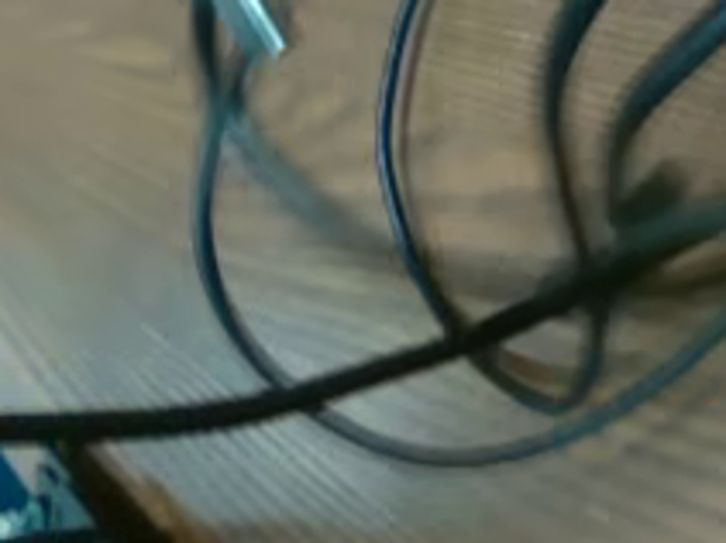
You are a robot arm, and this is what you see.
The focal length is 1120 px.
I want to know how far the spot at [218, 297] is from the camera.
roughly 44 cm
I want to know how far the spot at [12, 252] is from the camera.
roughly 65 cm
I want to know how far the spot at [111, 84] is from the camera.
roughly 54 cm
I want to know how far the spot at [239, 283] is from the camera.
roughly 43 cm
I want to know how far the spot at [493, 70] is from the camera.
roughly 32 cm
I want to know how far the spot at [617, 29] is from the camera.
roughly 28 cm
